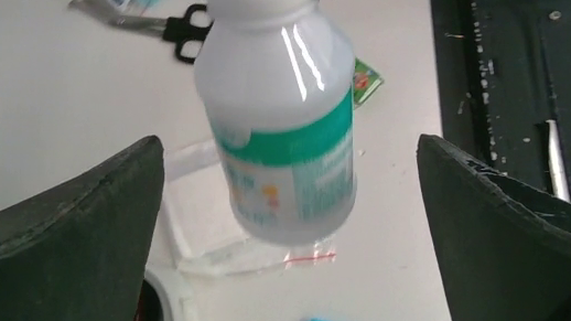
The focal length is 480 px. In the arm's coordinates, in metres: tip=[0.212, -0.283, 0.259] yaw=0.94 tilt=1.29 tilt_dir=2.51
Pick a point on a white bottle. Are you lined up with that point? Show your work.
White bottle: at (275, 63)
Going straight down, the gripper lands at: (290, 147)
Error right in the image: about -0.003 m
Error up in the image: about 0.010 m
Image right, in the arm's axes = (cos(yaw), sin(yaw)) = (cos(0.94), sin(0.94)) = (0.590, 0.808)
Image up, in the arm's axes = (-sin(yaw), cos(yaw)) = (-0.808, 0.590)
Move = error right * image right + error up * image up = -0.003 * (0.590, 0.808) + 0.010 * (-0.808, 0.590) = (-0.010, 0.003) m
New position = tip + move = (0.212, -0.283) + (-0.010, 0.003) = (0.202, -0.280) m
Length of the move = sqrt((-0.010)^2 + 0.003^2) = 0.010 m
Lined up (within 0.02 m)? 0.010 < 0.02, so yes
